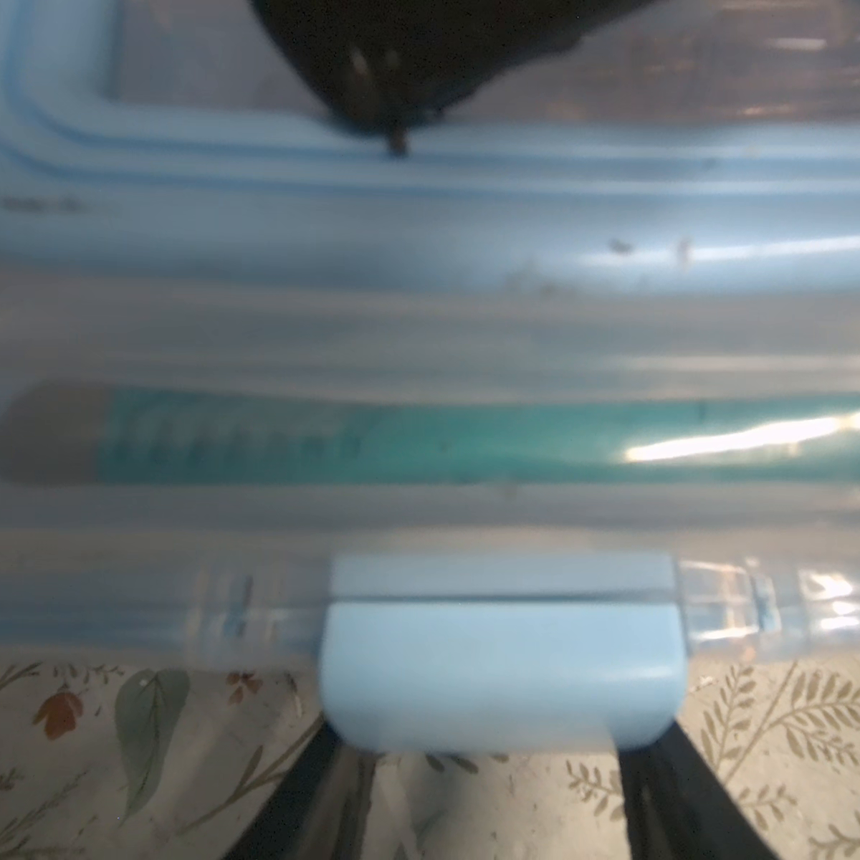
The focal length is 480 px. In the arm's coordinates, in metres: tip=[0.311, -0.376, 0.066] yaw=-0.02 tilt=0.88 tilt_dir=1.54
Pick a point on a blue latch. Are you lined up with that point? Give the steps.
Blue latch: pixel (501, 670)
Spot straight below the gripper: (490, 710)
Gap right in the picture ≈ 0.001 m
Gap up in the picture ≈ 0.007 m
Picture right, in the arm's axes = (cos(yaw), sin(yaw)) = (cos(-0.02), sin(-0.02)) = (1.000, -0.020)
Picture up, in the arm's axes = (-sin(yaw), cos(yaw)) = (0.020, 1.000)
Move = gap right × picture right + gap up × picture up = 0.001 × (1.000, -0.020) + 0.007 × (0.020, 1.000) = (0.001, 0.007) m
Target = tip + move = (0.311, -0.376) + (0.001, 0.007) = (0.312, -0.369) m
Distance to move = √(0.001² + 0.007²) = 0.007 m
Lined up (within 0.02 m)? 0.007 < 0.02, so yes
